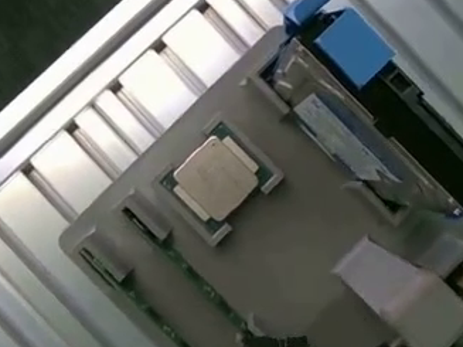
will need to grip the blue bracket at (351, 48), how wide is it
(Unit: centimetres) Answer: About 2.6 centimetres across.
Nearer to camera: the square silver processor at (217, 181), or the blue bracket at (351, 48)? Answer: I'd say the blue bracket.
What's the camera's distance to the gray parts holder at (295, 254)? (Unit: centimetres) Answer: The depth is 36.3 centimetres.
